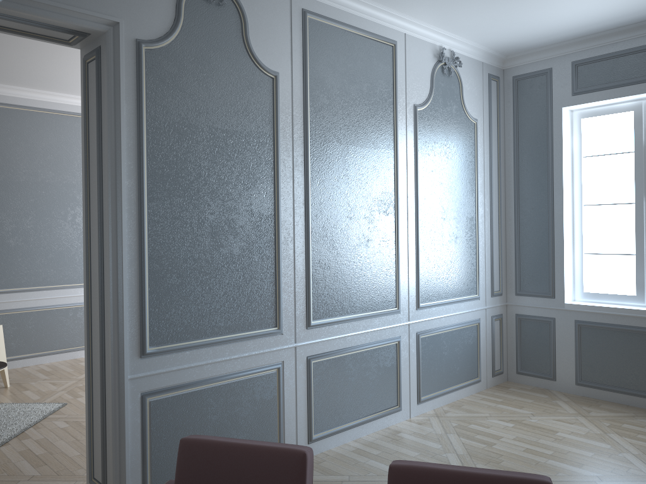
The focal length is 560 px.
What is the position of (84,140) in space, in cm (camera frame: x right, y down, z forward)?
(-111, -43, 261)

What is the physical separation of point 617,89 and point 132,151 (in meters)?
3.49

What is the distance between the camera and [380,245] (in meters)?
3.66

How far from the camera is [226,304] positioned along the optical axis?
9.33ft

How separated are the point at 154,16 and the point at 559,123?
323 cm

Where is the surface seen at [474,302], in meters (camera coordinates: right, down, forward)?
(1.20, 0.55, 4.43)

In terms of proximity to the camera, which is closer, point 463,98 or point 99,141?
point 99,141

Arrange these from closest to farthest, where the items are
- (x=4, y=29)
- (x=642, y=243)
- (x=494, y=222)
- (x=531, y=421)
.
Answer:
(x=4, y=29) < (x=531, y=421) < (x=642, y=243) < (x=494, y=222)

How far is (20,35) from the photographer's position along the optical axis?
2471mm

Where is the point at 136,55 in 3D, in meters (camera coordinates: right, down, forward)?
(-0.84, -0.80, 2.52)

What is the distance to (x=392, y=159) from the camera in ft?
12.3

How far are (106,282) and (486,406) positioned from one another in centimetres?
291

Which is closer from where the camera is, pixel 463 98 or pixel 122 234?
pixel 122 234

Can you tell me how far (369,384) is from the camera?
3.58 m

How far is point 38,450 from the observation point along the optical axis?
3382 millimetres

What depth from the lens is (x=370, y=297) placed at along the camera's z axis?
359 cm

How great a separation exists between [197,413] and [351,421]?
3.65 ft

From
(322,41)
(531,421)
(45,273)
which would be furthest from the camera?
(45,273)

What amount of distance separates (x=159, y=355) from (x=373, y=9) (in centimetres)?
249

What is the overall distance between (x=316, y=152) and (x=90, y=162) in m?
1.25

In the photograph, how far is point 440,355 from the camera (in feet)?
13.5

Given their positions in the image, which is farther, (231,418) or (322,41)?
(322,41)

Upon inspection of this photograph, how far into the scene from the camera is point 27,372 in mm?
5311
